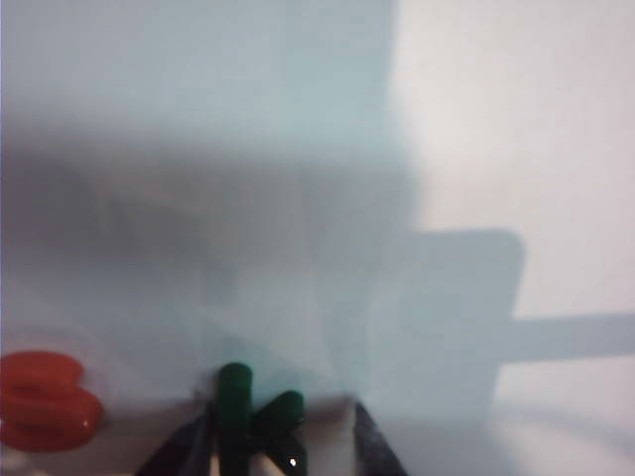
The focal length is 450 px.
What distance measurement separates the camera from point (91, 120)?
6.8 centimetres

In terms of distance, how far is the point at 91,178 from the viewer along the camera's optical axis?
71mm

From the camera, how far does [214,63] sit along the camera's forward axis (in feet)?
0.216

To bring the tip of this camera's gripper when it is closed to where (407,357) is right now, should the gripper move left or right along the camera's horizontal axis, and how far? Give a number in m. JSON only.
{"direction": "right", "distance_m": 0.027}

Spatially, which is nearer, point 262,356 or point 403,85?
point 403,85

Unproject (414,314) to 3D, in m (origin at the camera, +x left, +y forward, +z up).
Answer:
(-0.018, 0.091, -0.016)

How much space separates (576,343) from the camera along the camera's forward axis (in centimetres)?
9.9

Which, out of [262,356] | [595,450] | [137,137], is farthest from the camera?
[595,450]

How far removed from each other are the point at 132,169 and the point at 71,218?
1.4cm

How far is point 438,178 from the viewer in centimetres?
7.8

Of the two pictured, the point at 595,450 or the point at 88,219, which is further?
the point at 595,450

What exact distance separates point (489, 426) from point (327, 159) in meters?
0.078

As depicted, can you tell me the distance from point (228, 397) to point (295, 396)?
15 millimetres

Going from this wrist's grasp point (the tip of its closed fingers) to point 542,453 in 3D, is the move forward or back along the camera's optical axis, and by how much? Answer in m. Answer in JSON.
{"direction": "forward", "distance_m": 0.020}

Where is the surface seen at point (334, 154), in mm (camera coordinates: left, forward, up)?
(-2, 74, 14)

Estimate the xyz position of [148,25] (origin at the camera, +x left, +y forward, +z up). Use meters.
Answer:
(0.024, 0.063, 0.029)

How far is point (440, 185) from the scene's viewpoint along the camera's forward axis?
0.258 feet

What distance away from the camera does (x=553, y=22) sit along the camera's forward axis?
0.223 ft

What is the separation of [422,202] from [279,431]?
55 millimetres

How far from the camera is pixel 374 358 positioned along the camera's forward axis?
9.5 centimetres

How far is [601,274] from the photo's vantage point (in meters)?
0.091

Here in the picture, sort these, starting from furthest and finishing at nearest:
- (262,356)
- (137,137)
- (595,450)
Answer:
(595,450) → (262,356) → (137,137)

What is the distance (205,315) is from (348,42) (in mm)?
54

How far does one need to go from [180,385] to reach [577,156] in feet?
0.286

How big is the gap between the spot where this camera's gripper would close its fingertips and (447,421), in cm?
4.0

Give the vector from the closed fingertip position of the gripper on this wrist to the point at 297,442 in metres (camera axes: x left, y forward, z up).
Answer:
(-0.003, 0.001, -0.007)

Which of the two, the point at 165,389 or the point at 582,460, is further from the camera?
the point at 582,460
